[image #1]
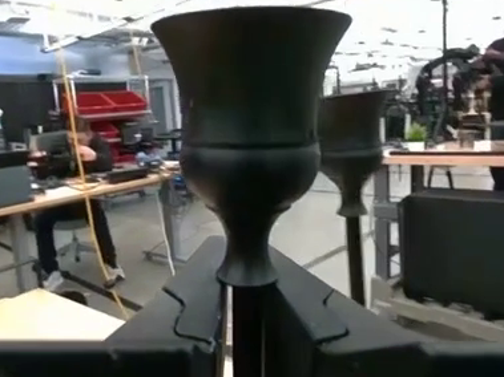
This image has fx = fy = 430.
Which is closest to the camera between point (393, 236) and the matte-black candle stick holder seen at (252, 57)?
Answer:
matte-black candle stick holder seen at (252, 57)
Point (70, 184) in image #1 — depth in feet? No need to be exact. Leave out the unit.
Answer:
8
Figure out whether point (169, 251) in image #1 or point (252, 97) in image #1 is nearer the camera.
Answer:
point (252, 97) in image #1
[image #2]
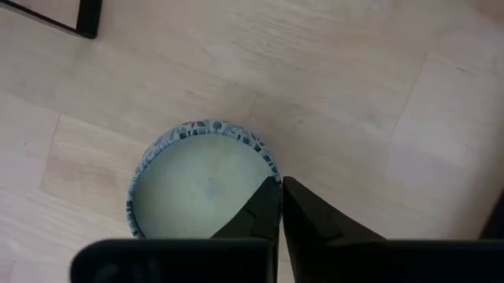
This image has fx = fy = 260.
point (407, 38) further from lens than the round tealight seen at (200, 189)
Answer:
yes
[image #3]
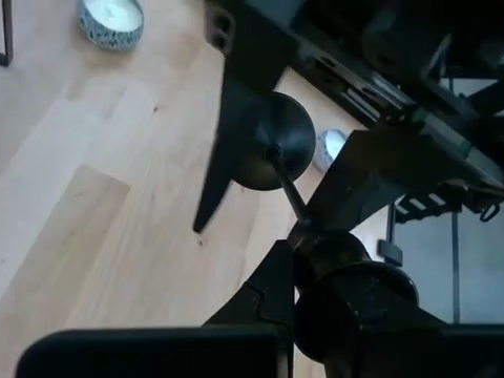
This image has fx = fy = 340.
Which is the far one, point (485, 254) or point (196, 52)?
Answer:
point (485, 254)
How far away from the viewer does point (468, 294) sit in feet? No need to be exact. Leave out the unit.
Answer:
7
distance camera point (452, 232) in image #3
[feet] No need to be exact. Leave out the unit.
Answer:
7
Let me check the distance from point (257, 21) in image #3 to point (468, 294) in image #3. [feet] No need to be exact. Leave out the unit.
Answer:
9
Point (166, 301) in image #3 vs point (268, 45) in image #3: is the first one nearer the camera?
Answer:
no
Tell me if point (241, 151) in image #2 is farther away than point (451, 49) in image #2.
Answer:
no
